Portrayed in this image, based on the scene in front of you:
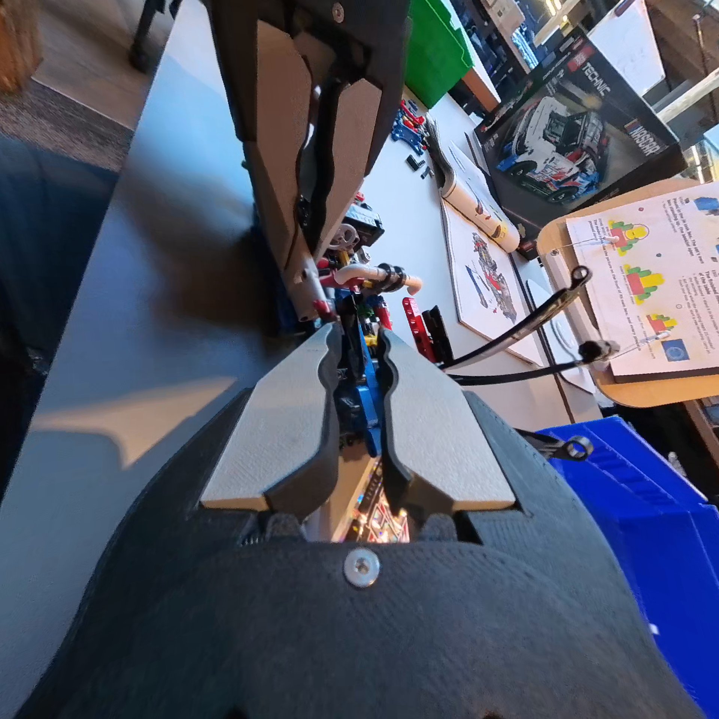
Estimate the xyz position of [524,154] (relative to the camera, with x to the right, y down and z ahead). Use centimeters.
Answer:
(38.3, -47.5, 69.9)

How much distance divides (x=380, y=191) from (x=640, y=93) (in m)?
3.877

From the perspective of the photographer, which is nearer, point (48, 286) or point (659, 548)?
point (48, 286)

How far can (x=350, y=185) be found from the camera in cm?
16.9

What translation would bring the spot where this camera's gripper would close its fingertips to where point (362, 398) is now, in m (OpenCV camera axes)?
(0.002, 0.034, 0.004)

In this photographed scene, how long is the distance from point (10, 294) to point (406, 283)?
10.99 inches

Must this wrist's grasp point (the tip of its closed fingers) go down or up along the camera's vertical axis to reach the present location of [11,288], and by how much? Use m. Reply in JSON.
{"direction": "up", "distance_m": 0.036}

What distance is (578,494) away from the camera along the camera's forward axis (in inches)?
15.24

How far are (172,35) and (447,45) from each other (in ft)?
1.730

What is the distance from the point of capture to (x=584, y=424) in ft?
0.904

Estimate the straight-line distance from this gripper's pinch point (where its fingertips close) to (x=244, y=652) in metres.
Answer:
0.125

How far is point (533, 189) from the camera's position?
0.656m

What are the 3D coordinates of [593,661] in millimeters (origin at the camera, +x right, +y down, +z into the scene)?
(31, 41, 41)

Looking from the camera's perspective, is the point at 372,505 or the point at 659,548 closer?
the point at 372,505

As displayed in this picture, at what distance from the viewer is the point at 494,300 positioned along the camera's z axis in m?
0.453

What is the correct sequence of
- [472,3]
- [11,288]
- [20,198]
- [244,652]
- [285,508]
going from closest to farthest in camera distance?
[244,652]
[285,508]
[11,288]
[20,198]
[472,3]

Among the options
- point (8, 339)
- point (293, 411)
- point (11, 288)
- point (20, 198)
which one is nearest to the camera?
point (293, 411)

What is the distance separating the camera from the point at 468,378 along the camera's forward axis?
0.175m

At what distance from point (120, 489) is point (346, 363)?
0.116 m

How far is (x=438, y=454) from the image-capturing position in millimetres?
74

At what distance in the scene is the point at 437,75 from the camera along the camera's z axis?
0.589 m

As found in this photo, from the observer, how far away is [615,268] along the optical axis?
0.476 m

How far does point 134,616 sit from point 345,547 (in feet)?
0.112

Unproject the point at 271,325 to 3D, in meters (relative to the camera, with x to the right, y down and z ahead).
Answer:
(-0.060, -0.023, 0.205)

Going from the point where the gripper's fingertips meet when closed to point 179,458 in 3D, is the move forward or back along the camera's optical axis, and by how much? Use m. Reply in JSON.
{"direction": "back", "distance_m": 0.081}

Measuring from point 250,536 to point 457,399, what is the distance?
65mm

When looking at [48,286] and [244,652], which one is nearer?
[244,652]
